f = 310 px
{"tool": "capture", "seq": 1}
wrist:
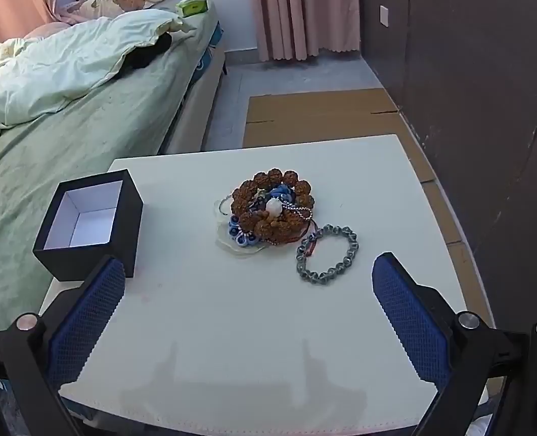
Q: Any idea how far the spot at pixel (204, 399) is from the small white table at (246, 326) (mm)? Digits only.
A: 79
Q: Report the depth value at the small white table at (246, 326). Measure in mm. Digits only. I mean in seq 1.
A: 272
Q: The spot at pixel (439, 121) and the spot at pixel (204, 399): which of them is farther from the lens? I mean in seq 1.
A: spot at pixel (439, 121)
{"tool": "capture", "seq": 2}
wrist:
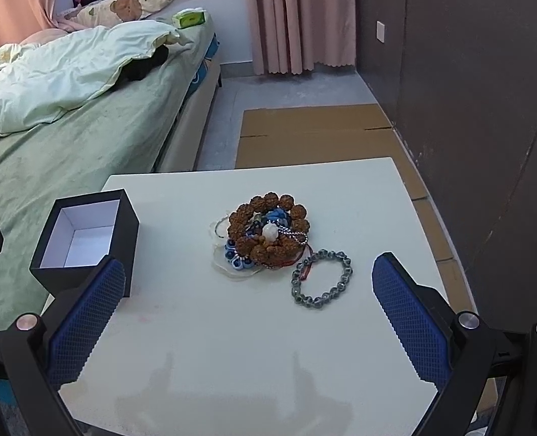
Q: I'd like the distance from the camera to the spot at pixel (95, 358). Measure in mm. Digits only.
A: 261
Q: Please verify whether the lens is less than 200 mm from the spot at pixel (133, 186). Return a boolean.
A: false
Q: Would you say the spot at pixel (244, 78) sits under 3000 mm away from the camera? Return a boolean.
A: true
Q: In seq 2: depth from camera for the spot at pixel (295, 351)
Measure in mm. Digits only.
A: 269
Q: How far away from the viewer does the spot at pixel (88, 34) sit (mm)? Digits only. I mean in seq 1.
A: 1000
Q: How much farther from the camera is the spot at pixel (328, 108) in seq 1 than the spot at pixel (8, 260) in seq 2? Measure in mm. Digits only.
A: 966
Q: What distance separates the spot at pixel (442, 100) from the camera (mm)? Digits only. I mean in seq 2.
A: 811
